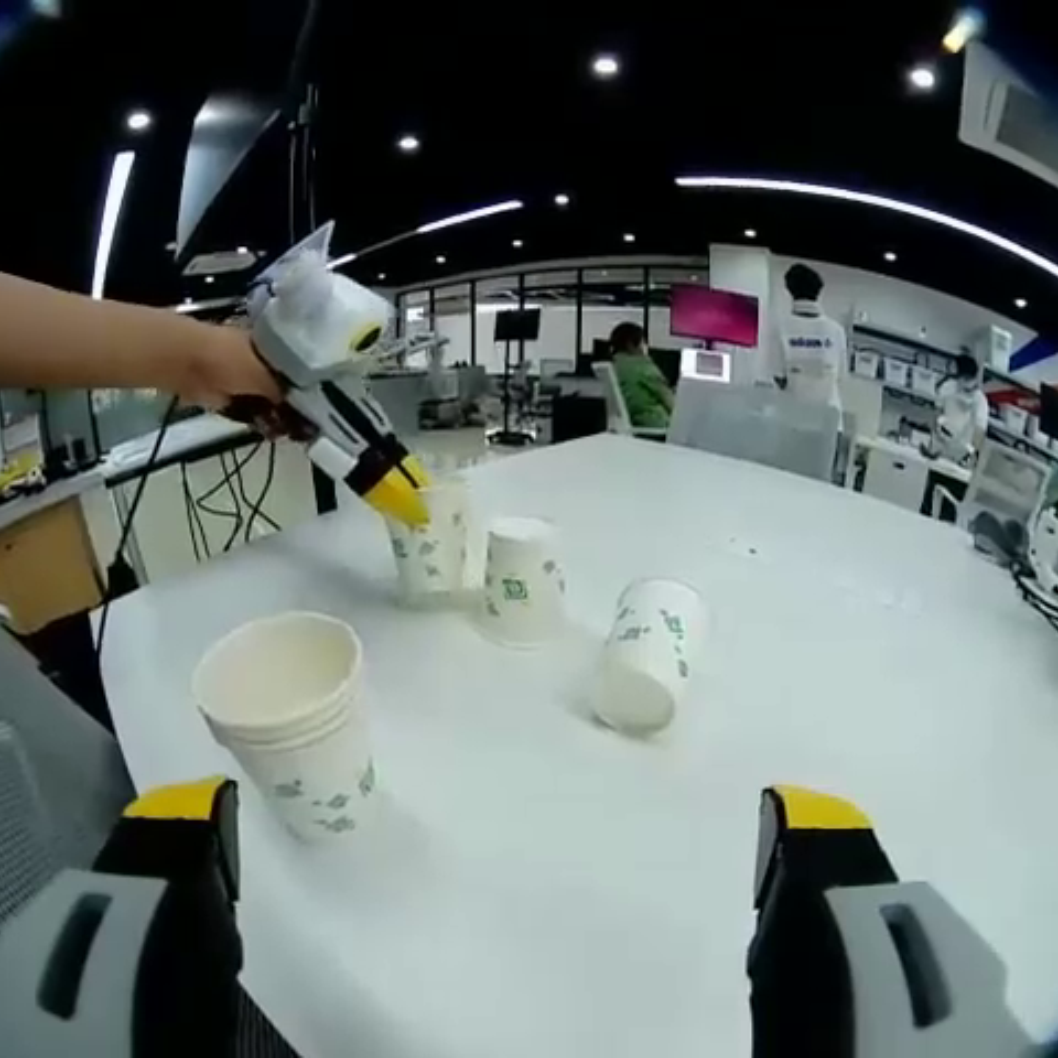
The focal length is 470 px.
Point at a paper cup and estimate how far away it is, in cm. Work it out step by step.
Location: (525, 585)
Edge pixels: (486, 580), (565, 585)
Apparent size = sqrt((565 - 486)^2 + (585 - 580)^2) = 79 px
Real size: about 5.8 cm
Distance from the camera = focal length * real size / apparent size = 470 * 5.8 / 79 = 34.5 cm
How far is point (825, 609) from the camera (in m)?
0.385
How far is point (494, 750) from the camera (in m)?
0.254
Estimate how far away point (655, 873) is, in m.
0.175
